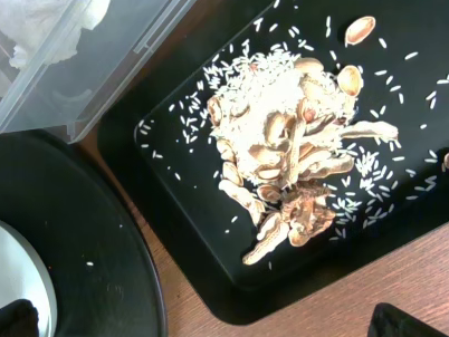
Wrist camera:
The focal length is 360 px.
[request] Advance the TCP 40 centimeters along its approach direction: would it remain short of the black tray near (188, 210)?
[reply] no
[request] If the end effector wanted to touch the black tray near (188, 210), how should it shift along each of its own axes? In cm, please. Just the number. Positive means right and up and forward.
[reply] -1.2, -7.0, 19.4
